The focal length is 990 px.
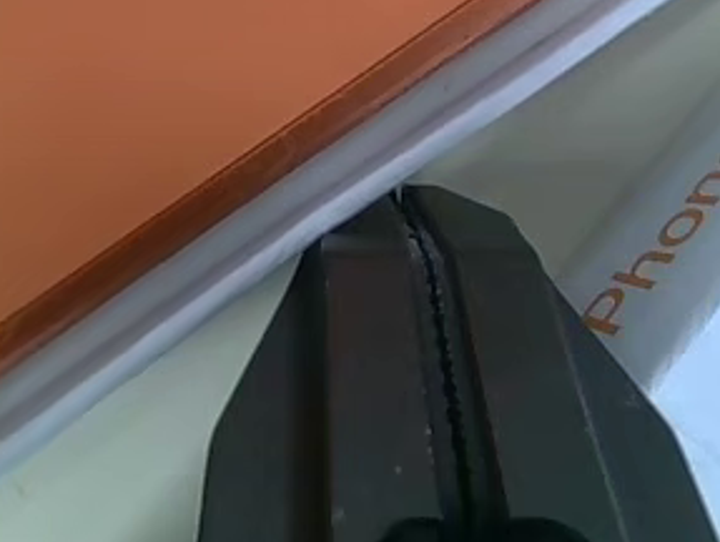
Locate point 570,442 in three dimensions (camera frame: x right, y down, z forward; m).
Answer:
(0.013, 0.011, 0.065)

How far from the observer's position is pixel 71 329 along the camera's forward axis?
0.081 metres

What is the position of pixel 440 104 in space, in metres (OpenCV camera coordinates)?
(0.007, -0.015, 0.088)

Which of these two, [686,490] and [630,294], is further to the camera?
[630,294]

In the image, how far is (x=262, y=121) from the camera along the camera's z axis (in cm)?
8.4

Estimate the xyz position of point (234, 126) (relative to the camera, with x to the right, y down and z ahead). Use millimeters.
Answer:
(-11, -12, 83)

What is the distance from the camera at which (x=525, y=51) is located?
90 mm

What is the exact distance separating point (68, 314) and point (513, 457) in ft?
0.126

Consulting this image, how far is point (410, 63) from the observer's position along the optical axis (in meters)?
0.087

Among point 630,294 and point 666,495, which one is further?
point 630,294

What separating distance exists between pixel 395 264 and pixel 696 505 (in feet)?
0.086

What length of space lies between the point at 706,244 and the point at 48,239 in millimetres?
63

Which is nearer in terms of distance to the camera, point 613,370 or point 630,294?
point 613,370

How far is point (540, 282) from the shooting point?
0.249ft

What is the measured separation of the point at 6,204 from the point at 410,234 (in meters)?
0.033

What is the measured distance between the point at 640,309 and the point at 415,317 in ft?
0.108

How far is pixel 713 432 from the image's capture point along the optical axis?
0.104 meters

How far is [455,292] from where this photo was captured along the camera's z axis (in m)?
0.075

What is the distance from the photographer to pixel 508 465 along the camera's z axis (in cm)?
6.3

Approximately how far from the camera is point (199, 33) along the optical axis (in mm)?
81
